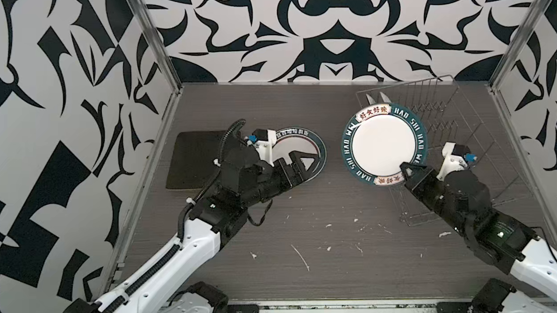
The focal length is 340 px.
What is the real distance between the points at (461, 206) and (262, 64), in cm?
87.2
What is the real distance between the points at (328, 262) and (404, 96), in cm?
57.3
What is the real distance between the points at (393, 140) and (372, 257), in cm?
30.8
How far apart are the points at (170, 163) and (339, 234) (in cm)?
53.8
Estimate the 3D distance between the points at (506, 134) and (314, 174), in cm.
66.2
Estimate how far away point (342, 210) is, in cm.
93.7
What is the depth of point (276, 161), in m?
0.697
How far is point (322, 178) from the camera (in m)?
0.988
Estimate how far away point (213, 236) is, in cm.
54.4
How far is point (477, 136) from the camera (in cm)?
101.2
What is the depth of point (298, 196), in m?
0.956
